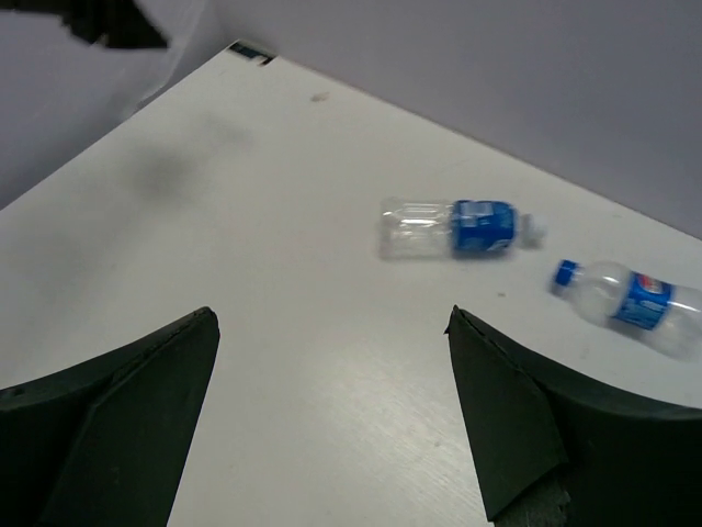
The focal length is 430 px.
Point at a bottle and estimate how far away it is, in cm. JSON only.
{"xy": [418, 230], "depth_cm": 59.1}
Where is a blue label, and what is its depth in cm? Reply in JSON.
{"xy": [644, 306], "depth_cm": 45.3}
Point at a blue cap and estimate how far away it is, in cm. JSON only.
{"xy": [566, 269], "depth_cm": 49.7}
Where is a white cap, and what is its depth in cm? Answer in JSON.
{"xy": [534, 230], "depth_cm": 54.2}
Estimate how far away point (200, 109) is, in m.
0.772
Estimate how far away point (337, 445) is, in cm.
45.5
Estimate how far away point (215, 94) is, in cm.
78.9
